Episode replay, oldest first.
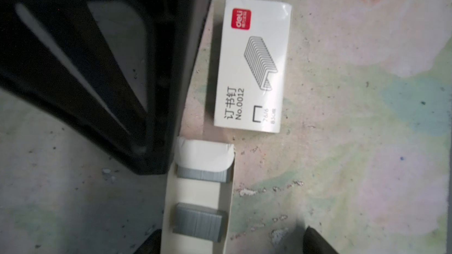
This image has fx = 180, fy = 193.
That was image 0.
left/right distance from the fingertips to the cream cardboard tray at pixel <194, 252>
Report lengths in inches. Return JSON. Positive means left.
{"left_in": 0.7}

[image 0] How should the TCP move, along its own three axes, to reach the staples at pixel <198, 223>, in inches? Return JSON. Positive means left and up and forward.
{"left_in": 0.6, "up_in": 0.7, "forward_in": -0.2}

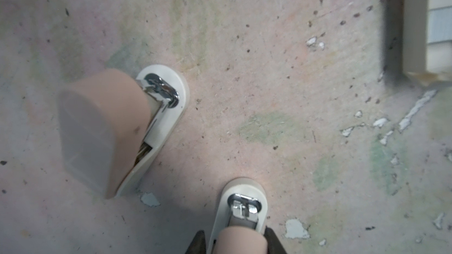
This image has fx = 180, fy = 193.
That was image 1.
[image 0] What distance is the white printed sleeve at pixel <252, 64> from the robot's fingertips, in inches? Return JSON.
{"result_in": 3.1}

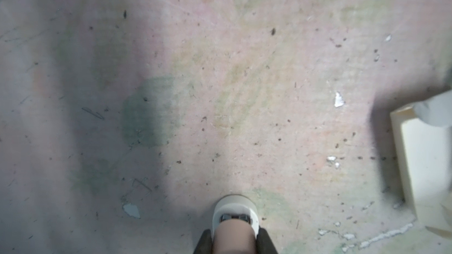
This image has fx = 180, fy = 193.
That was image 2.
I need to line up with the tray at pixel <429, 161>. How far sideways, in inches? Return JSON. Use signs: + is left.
{"left_in": -4.1}

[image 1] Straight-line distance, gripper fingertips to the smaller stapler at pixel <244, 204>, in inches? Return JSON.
{"result_in": 0.7}

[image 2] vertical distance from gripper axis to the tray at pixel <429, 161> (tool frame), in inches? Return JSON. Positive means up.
{"up_in": 1.2}

